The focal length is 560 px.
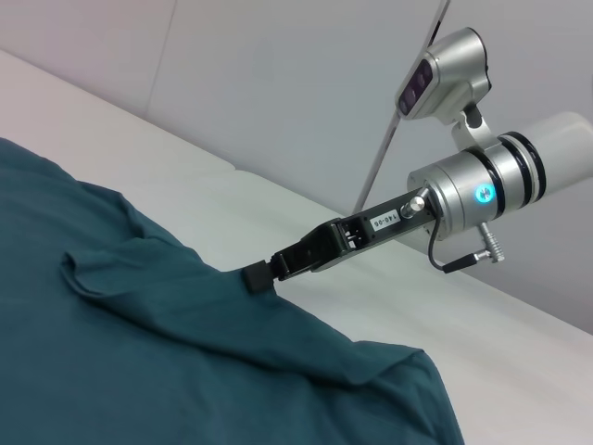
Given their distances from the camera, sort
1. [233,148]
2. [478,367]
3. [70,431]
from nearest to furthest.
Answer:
[70,431] → [478,367] → [233,148]

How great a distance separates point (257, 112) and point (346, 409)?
56.2 cm

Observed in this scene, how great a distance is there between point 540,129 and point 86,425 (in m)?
0.35

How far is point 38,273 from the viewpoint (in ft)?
1.23

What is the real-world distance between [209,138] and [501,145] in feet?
1.78

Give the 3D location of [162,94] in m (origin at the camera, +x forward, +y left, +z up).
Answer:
(0.890, 0.201, 0.208)

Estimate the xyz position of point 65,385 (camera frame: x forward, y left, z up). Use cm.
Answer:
(28.8, 11.4, -8.0)

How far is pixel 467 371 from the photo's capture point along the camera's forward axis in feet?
1.55

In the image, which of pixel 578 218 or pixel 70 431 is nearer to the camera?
pixel 70 431

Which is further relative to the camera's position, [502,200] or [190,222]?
[190,222]

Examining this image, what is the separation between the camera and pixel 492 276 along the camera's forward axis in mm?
739

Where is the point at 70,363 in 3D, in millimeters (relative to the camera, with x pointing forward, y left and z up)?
(304, 117, -73)

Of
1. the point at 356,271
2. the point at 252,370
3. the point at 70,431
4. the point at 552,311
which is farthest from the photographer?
the point at 552,311

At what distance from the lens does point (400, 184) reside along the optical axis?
761 millimetres

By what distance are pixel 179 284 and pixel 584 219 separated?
1.680ft

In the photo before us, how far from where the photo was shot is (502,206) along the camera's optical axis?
405 millimetres

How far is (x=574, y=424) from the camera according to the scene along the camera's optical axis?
45.1cm

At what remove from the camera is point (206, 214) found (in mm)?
601

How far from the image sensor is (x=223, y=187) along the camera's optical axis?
0.72 m

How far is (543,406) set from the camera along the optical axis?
0.46 metres

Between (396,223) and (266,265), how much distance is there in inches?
3.95

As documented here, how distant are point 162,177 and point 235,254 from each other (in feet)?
0.64

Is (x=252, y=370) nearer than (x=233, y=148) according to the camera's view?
Yes
